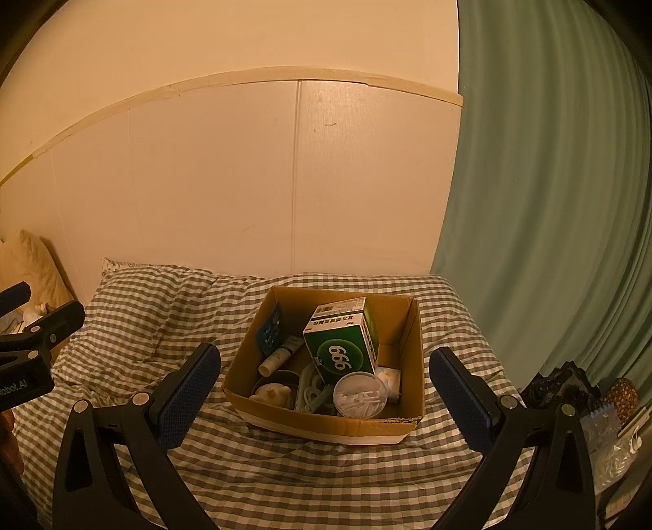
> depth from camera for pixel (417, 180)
The depth is 45.5 cm.
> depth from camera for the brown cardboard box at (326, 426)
The depth is 22.1 cm.
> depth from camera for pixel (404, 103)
The depth is 37.4 cm.
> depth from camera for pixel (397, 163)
The depth is 43.7 cm.
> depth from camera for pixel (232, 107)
The depth is 36.9 cm.
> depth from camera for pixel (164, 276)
The depth is 46.7 cm.
